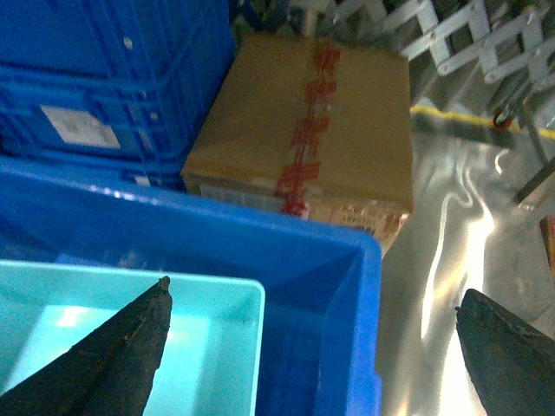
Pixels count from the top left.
For the point at x=75, y=168 versus the point at x=464, y=320, the deeper object is the point at x=75, y=168.
The point at x=529, y=52 and the brown cardboard box at x=303, y=130 differ in depth, and the closer of them is the brown cardboard box at x=303, y=130.
Depth comparison of the point at x=345, y=54 and the point at x=120, y=345: the farther is the point at x=345, y=54.
Judging by eye, the point at x=123, y=76 is 44.7 cm from the camera.
Looking through the camera, the point at x=96, y=124 is about 50.3 cm away.
The straight-line distance between the brown cardboard box at x=303, y=130 and the point at x=529, y=52 is 60.6 cm.
